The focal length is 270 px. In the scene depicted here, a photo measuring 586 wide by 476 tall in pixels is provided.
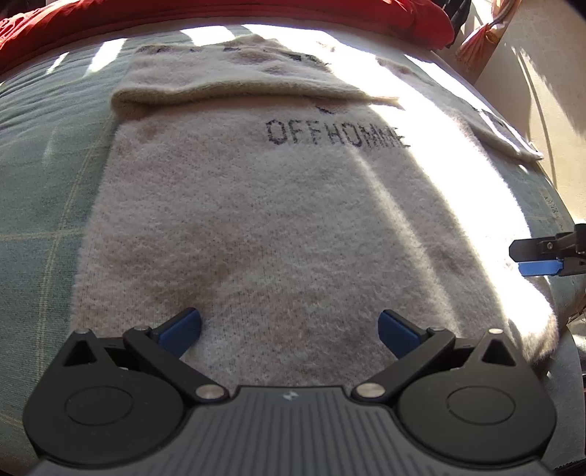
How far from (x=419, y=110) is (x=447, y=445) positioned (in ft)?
1.26

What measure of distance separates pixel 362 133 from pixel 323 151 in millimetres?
62

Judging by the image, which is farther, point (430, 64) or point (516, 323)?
point (430, 64)

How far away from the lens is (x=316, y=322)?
0.15 metres

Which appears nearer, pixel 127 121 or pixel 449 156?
pixel 127 121

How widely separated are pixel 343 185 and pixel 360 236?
4.8cm

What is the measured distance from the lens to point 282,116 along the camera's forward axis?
9.50 inches

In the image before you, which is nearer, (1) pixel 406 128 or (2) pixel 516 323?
(2) pixel 516 323

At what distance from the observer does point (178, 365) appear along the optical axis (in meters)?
0.07

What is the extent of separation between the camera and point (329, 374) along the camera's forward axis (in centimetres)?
13.9

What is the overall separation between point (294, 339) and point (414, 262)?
0.349ft

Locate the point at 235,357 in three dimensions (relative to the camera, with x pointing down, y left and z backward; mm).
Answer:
(58, 29, -133)

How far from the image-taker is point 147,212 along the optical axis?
0.16 metres

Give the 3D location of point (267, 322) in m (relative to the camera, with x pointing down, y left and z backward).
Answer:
(0.041, 0.013, -0.146)

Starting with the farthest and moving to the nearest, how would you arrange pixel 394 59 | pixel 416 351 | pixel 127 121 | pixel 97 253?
pixel 394 59, pixel 127 121, pixel 97 253, pixel 416 351

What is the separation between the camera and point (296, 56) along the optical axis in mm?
322

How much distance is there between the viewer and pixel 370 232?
19.2cm

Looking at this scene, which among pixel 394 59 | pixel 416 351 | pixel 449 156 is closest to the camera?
pixel 416 351

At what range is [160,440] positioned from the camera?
0.04m

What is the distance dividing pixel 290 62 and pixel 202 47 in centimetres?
13.4

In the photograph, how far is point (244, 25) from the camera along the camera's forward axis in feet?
1.48

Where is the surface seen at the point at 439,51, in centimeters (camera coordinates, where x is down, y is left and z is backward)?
(-160.2, -121.8, -155.3)

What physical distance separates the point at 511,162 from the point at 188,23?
0.75 metres
